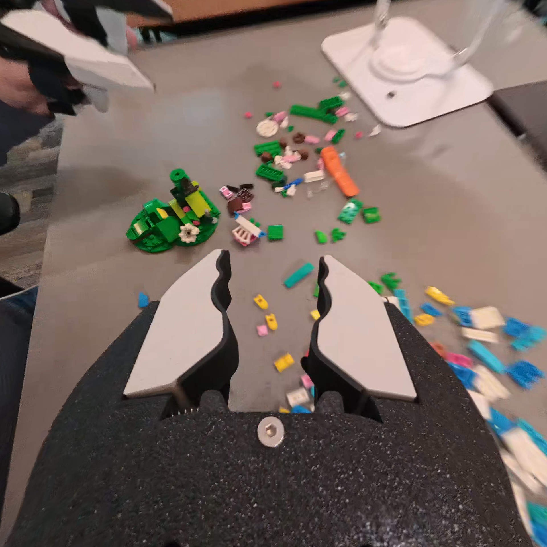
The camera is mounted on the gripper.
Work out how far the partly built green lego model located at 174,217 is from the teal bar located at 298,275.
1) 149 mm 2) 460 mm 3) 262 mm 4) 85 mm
1) 149 mm
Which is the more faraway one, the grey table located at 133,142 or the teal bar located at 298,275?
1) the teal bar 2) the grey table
2) the grey table
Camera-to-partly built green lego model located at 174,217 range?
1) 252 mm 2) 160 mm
1) 252 mm
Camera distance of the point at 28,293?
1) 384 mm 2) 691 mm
1) 384 mm
